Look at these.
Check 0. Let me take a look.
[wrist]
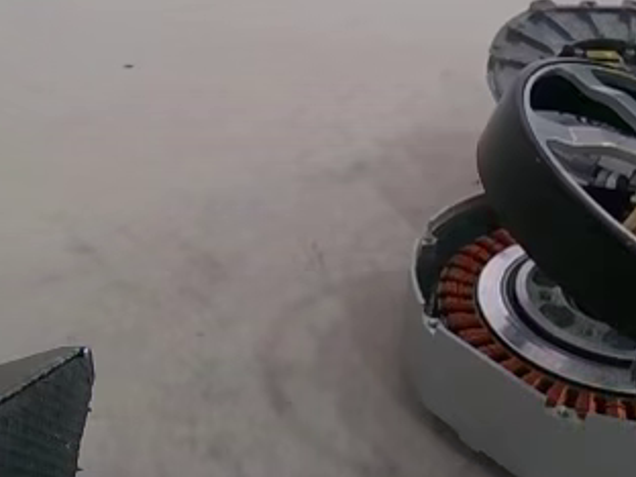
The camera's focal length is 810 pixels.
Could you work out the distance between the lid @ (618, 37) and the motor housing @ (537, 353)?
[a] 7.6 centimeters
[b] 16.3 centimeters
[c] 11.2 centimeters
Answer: [c]
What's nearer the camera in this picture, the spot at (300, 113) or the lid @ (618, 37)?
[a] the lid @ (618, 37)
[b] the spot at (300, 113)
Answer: [a]
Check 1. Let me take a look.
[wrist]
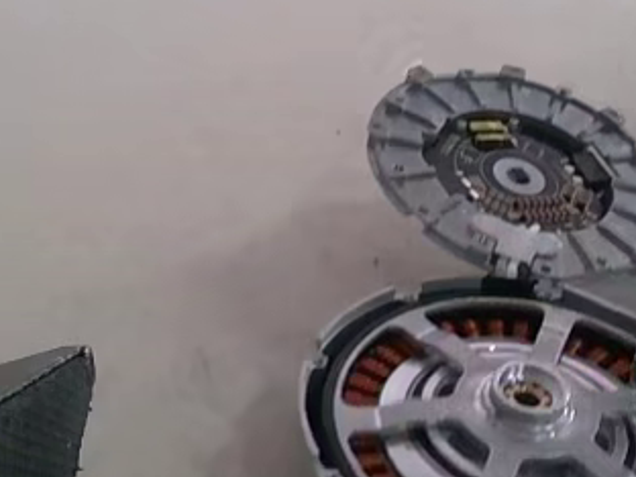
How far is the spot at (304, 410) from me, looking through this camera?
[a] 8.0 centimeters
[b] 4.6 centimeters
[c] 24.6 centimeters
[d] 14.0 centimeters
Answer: [d]
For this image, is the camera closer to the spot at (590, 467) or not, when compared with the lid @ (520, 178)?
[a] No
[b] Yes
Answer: [b]
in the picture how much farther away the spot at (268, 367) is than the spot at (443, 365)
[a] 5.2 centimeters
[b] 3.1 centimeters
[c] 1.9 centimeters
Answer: [b]
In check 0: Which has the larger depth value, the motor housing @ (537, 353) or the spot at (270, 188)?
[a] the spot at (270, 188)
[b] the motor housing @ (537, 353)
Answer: [a]
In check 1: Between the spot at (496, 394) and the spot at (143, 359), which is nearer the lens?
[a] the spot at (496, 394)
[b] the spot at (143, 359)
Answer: [a]
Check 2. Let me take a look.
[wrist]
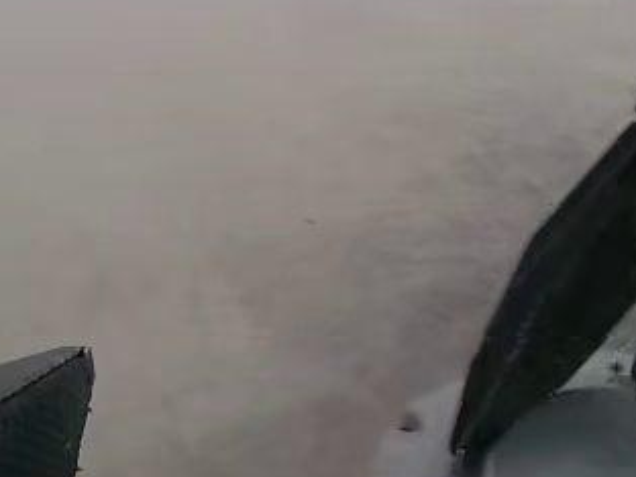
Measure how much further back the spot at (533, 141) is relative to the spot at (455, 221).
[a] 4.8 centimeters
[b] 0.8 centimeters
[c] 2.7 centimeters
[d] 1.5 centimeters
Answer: [a]
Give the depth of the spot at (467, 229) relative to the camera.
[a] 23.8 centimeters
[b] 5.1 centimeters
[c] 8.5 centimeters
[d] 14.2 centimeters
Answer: [a]
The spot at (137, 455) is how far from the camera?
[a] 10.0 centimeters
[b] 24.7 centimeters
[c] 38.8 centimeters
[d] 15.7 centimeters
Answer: [d]
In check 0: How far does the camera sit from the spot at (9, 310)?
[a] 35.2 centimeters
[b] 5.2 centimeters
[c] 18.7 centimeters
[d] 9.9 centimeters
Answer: [c]
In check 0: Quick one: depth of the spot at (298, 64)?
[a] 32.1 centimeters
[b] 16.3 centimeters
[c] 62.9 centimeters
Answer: [a]
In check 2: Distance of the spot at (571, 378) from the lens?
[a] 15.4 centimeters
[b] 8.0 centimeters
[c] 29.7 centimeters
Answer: [a]
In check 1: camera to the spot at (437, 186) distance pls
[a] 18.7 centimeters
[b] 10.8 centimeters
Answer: [a]
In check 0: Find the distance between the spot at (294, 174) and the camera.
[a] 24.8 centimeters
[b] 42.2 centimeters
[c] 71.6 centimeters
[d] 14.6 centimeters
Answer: [a]
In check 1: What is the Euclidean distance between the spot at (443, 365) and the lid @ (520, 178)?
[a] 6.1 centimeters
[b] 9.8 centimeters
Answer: [a]
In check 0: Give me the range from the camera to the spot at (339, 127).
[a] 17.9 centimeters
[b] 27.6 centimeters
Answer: [b]
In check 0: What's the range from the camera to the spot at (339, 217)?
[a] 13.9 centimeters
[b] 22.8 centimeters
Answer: [b]
